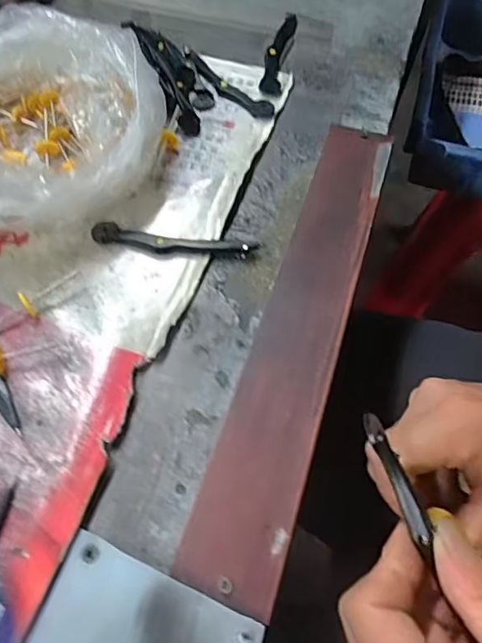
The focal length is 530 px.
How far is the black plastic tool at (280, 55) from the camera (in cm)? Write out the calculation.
Edge pixels: (287, 14), (267, 96)
Physical span parallel to the image plane ~ 7.4 cm
Span in the image = sqrt((287 - 267)**2 + (96 - 14)**2) = 84 px
Distance from the camera = focal length * physical span / span in the image = 530 * 7.4 / 84 = 46.7 cm
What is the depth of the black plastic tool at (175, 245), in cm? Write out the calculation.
Edge pixels: (91, 231), (255, 253)
Physical span parallel to the image plane ~ 11.1 cm
Span in the image = sqrt((255 - 91)**2 + (253 - 231)**2) = 165 px
Distance from the camera = focal length * physical span / span in the image = 530 * 11.1 / 165 = 35.7 cm
